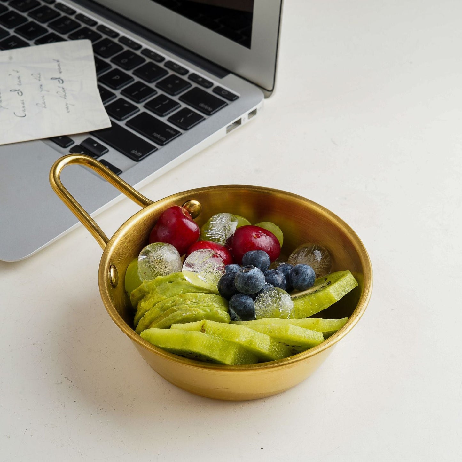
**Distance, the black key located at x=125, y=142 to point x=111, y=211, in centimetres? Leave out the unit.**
4.9

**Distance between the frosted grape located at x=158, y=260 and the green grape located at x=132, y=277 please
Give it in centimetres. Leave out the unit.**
1.7

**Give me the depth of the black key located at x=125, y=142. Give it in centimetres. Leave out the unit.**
49.2

